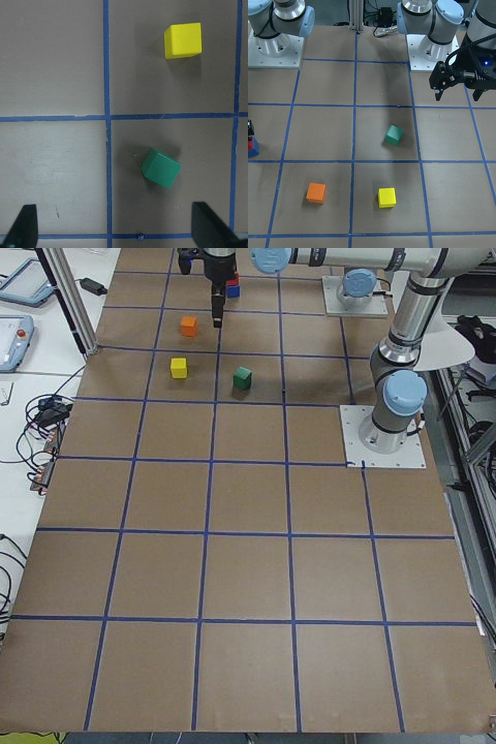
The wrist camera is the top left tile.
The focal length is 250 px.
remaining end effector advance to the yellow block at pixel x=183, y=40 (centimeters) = 27.6
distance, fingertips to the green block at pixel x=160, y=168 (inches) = 11.6
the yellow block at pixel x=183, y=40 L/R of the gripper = right
